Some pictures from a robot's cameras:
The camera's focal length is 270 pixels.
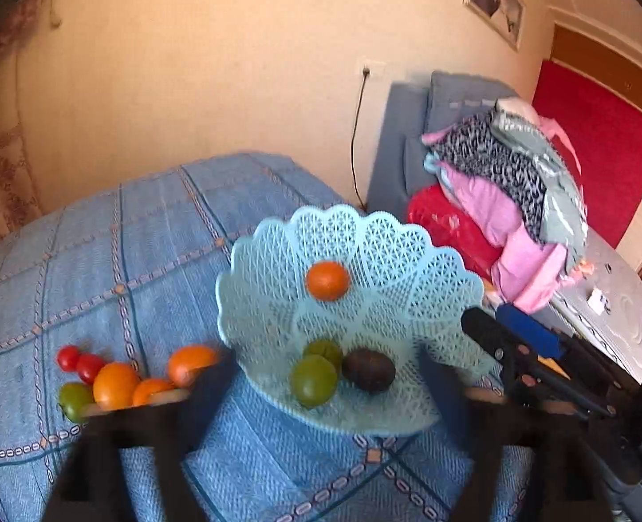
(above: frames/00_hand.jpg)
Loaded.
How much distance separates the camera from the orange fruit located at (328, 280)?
Estimated at 0.233 m.

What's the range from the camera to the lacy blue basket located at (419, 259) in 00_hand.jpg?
The lacy blue basket located at (419, 259) in 00_hand.jpg sits about 0.269 m away.

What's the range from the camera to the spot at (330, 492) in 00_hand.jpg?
Somewhere near 0.134 m.

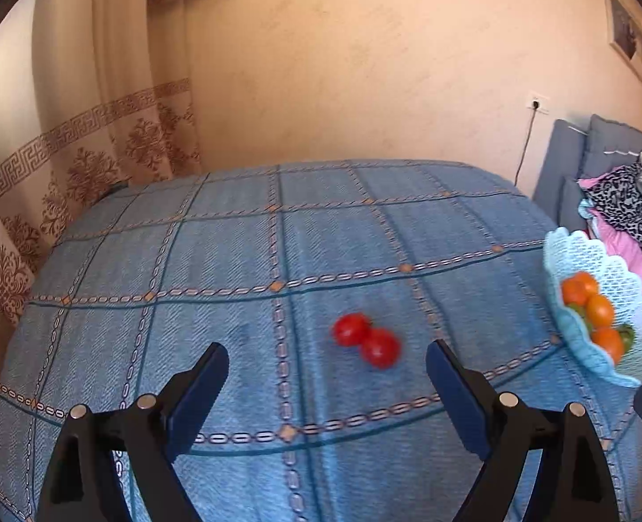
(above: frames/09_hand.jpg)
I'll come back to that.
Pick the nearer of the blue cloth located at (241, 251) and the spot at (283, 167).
Pretty sure it's the blue cloth located at (241, 251).

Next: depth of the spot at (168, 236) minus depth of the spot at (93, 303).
By about 0.079 m.

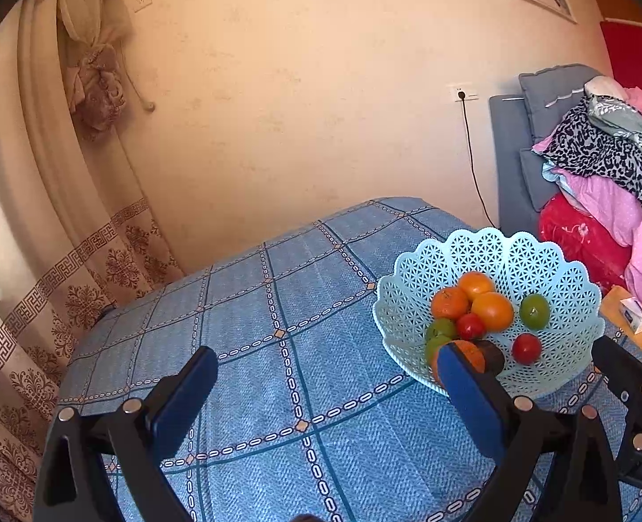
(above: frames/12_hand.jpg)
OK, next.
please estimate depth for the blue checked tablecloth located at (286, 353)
About 0.297 m.

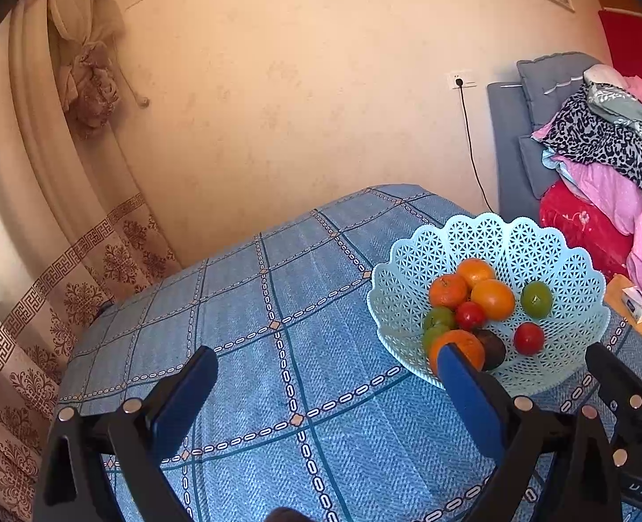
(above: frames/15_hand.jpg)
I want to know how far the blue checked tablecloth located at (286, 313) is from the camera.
Somewhere near 0.330 m.

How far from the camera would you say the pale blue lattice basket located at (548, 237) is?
The depth is 0.208 m.

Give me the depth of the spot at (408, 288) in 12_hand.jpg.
It's 0.273 m away.

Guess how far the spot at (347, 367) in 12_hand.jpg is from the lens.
I'd estimate 0.256 m.

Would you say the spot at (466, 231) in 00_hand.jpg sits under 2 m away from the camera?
Yes

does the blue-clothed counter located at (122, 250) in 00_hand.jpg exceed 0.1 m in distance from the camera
Yes

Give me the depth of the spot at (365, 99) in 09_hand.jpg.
I'd say 0.899 m.

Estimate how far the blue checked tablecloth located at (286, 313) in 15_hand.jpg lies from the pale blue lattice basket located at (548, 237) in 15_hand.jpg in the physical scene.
It comes to 0.315 m.

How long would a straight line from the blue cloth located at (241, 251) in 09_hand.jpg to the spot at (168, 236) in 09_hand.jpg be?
Approximately 0.102 m.

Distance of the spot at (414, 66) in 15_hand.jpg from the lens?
Around 0.941 m.

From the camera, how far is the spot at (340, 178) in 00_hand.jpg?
About 1.478 m.

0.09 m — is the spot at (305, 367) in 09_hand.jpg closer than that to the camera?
No

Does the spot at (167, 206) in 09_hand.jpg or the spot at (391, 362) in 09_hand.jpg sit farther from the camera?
My answer is the spot at (167, 206) in 09_hand.jpg.

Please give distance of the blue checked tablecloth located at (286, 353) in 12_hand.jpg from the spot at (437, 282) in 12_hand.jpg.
The distance is about 0.189 m.

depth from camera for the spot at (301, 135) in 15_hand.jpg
The camera is 1.017 m from the spot at (301, 135) in 15_hand.jpg.

